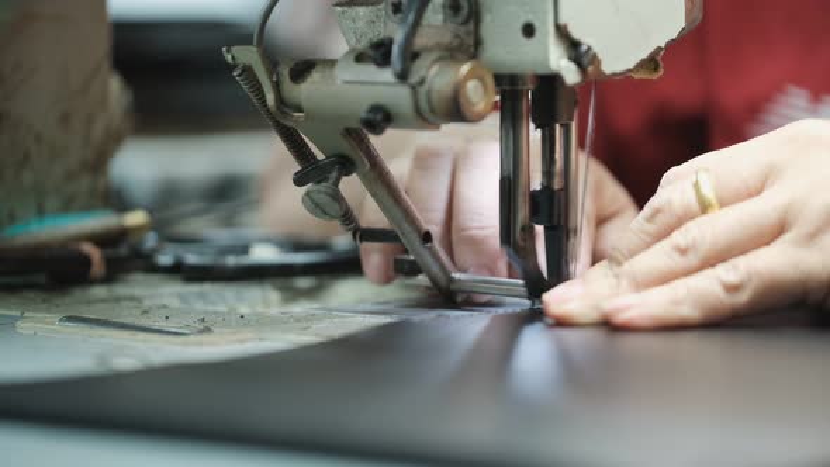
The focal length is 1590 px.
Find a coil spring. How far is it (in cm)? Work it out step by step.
Position in the image: (272, 120)
Endpoints: (237, 66), (311, 165)
Apparent size = sqrt((311 - 237)**2 + (165 - 66)**2) = 124 px
True size ~ 3.7 cm
Distance = focal length * true size / apparent size = 1590 * 3.7 / 124 = 47.4 cm
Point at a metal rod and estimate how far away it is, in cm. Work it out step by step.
Position in the image: (518, 180)
Endpoints: (509, 79), (529, 293)
Apparent size = sqrt((529 - 509)**2 + (293 - 79)**2) = 215 px
True size ~ 6.2 cm
Distance = focal length * true size / apparent size = 1590 * 6.2 / 215 = 45.9 cm
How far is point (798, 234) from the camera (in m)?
0.425
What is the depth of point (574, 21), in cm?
42.5
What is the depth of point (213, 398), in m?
0.377
